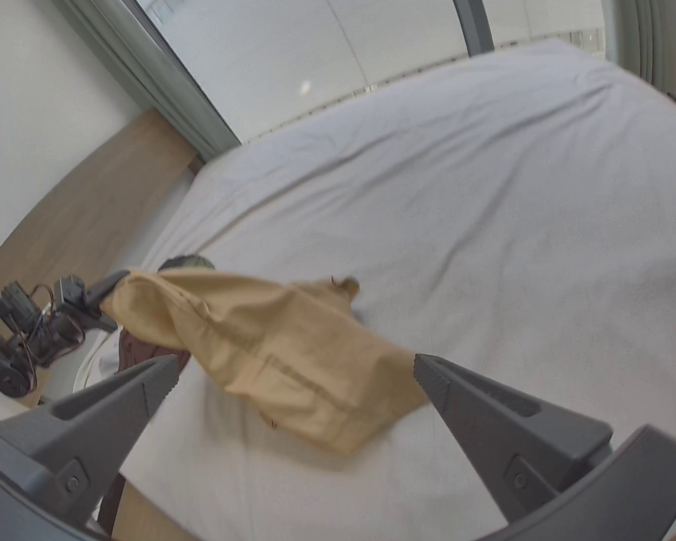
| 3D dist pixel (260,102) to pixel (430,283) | 51.6 inches |
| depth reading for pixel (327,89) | 42.9 inches |
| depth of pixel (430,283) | 15.1 inches |
